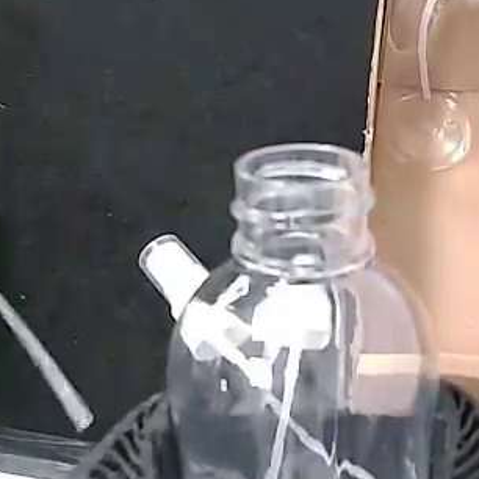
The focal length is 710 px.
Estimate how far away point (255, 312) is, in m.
0.110
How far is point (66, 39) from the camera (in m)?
0.304
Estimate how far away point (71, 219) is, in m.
0.271
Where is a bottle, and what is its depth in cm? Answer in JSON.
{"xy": [302, 385], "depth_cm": 10.9}
